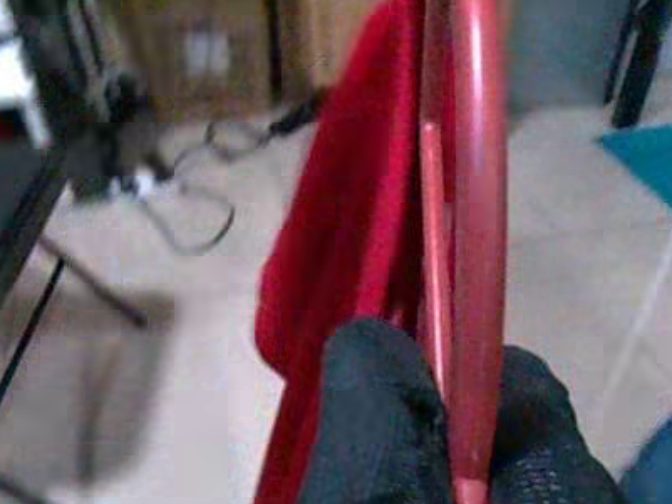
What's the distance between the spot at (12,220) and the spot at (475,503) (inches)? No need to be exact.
Looks like 35 in.

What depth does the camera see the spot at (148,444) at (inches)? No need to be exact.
Around 40 in.

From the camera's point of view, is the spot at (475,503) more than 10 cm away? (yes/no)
No

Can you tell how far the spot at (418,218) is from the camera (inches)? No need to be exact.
Roughly 5 in.

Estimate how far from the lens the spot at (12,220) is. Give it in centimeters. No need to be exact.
Approximately 85 cm.

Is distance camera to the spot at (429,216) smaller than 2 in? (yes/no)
No

